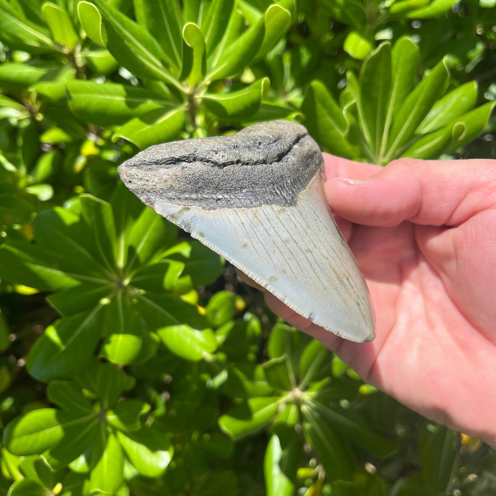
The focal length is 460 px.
the surface at column 77, row 390 or the surface at column 15, row 268 nearer to camera
Use a full sentence. Answer: Of the surface at column 77, row 390 and the surface at column 15, row 268, the one in front from the camera's view is the surface at column 15, row 268.
How far off is the green leaf at column 400, row 81 from whoever took this picture? Use a full sentence. Answer: The camera sees the green leaf at column 400, row 81 at a depth of 26.8 centimetres.
Find the depth of the surface at column 70, row 227. Use a full sentence. Answer: From the look of it, the surface at column 70, row 227 is 24.7 centimetres from the camera.
the depth at the surface at column 187, row 338? Use a full sentence. Answer: From the viewpoint of this photo, the surface at column 187, row 338 is 25.3 centimetres away.
Tell me how far it is between the green leaf at column 400, row 81 and the surface at column 15, row 268. Use a full sentence. Answer: Measured in 3D, the distance from the green leaf at column 400, row 81 to the surface at column 15, row 268 is 23.4 centimetres.
